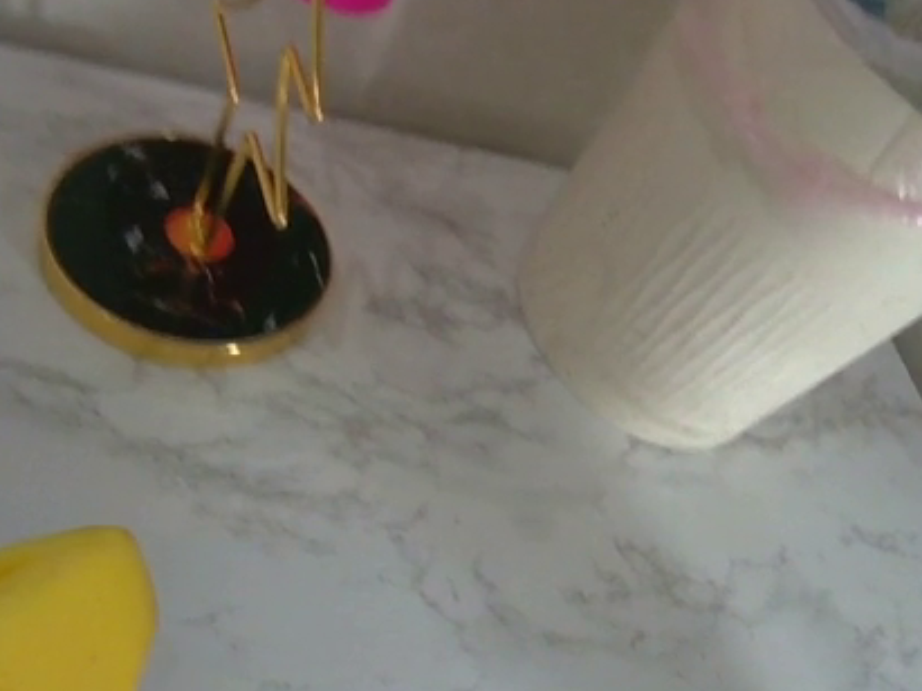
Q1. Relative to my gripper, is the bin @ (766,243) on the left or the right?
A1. right

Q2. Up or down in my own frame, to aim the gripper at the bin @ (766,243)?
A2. down

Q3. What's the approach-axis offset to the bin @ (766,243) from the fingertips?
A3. approximately 35.8 cm

